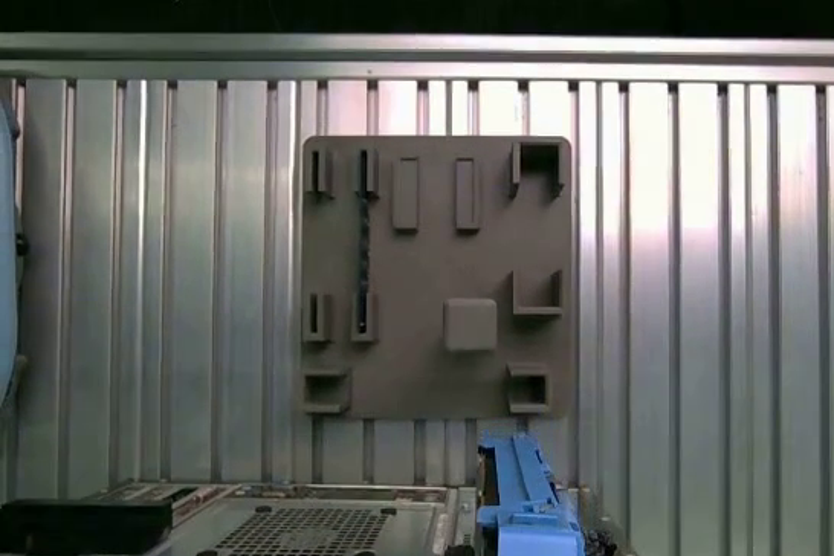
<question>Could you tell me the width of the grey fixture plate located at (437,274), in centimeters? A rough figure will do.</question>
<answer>About 21 cm across.</answer>
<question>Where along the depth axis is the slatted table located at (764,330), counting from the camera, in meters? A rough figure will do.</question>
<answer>Around 0.47 m.</answer>
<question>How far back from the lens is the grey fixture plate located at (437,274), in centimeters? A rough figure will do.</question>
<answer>46 cm.</answer>
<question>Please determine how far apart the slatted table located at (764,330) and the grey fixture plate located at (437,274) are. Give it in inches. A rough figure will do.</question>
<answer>That's roughly 10 in.</answer>
